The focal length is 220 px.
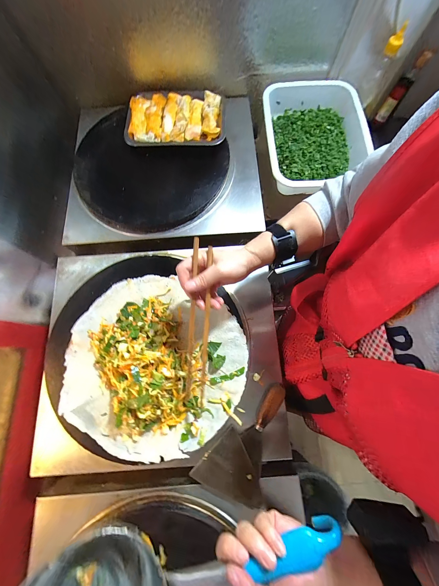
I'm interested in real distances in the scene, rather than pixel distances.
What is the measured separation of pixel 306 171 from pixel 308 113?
0.19 meters

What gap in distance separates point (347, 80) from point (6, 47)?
2.801ft

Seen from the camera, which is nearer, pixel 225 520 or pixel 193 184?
pixel 225 520

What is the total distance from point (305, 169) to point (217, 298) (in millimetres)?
461

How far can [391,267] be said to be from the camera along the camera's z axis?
0.648 ft

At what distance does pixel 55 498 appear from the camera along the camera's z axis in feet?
1.33

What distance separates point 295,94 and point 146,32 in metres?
0.40

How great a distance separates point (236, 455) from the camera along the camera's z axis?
40.4 cm

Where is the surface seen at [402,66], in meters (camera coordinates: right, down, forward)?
(0.463, -0.574, 0.551)

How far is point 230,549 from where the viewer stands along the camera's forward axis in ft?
0.73

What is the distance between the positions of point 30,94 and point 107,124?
196 millimetres

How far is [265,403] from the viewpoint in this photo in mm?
418

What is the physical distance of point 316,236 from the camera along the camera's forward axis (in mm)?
339

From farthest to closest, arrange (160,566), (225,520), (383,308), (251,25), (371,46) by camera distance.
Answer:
(371,46)
(251,25)
(225,520)
(160,566)
(383,308)

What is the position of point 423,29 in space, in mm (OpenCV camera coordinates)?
(452, -585, 483)

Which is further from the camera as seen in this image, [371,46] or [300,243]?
[371,46]

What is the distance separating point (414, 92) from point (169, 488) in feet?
3.79

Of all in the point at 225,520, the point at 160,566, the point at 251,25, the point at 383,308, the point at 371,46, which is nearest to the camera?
the point at 383,308

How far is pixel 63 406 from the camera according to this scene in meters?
0.38

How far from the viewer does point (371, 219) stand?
0.25 meters

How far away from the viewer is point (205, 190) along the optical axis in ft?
1.72

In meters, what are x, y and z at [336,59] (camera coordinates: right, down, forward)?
(0.292, -0.586, 0.546)
